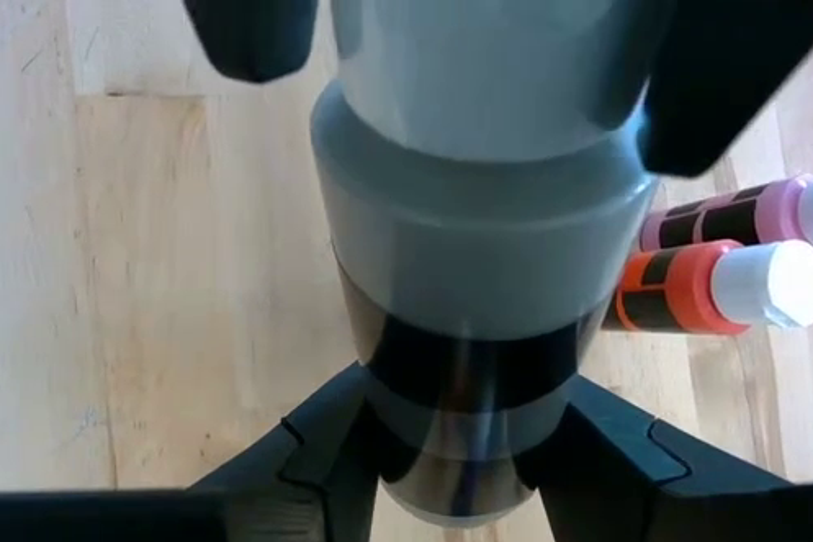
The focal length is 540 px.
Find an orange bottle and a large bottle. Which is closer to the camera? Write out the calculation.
Orange bottle: at (720, 287), depth ≈ 17.4 cm
Large bottle: at (473, 280), depth ≈ 4.7 cm
Comparison: 4.7 < 17.4
Closer to the camera: large bottle
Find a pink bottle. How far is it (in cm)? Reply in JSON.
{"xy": [786, 213], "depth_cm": 19.5}
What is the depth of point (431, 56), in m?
0.04
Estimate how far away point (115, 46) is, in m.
0.20
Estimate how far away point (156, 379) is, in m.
0.19
